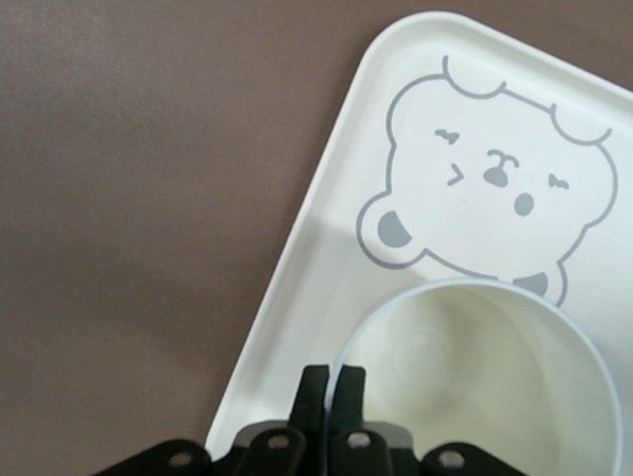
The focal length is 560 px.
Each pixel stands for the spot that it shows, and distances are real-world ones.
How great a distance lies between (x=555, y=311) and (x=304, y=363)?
107 millimetres

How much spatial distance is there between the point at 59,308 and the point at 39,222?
0.117 feet

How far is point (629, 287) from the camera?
22.8 centimetres

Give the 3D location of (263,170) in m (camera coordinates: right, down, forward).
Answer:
(-0.021, -0.028, 0.231)

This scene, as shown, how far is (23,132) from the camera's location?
0.760 ft

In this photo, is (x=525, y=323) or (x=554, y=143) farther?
(x=554, y=143)

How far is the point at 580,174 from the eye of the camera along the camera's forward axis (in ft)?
0.740

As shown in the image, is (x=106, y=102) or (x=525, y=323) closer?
(x=525, y=323)

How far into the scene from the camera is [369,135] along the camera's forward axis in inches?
8.88

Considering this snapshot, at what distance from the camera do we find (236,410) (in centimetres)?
23.0

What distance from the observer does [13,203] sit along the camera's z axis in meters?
0.233

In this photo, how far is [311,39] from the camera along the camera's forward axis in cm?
22.7

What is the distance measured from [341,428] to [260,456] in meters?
0.021

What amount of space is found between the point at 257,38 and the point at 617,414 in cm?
18.5

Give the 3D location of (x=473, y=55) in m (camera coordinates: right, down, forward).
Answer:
(0.065, -0.075, 0.223)

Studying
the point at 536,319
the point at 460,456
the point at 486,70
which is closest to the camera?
the point at 460,456

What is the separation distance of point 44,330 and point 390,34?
0.596 ft

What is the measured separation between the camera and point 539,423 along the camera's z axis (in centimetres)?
17.3

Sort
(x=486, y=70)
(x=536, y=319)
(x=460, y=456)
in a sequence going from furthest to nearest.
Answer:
1. (x=486, y=70)
2. (x=536, y=319)
3. (x=460, y=456)

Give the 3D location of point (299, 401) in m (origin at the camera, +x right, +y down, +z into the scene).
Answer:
(-0.004, 0.041, 0.144)

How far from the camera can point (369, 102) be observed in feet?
0.737

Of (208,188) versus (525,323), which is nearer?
(525,323)
